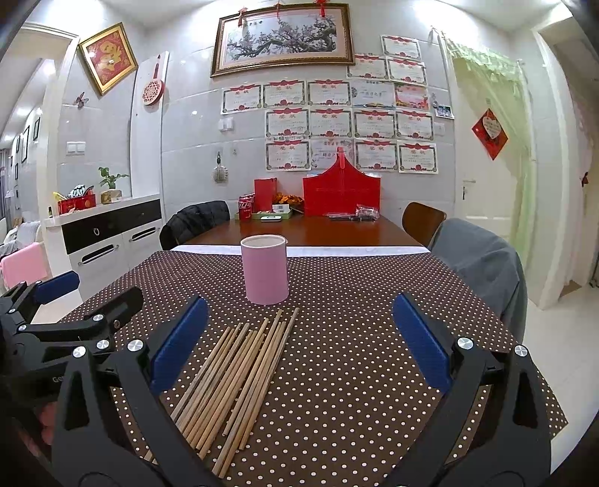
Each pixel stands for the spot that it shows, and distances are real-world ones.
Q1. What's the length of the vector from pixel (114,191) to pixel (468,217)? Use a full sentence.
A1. As the crow flies, pixel (114,191) to pixel (468,217) is 2437mm.

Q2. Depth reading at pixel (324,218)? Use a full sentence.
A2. In this image, the depth of pixel (324,218) is roughly 1171mm.

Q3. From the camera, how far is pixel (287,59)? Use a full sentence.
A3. The camera sees pixel (287,59) at a depth of 1203mm.

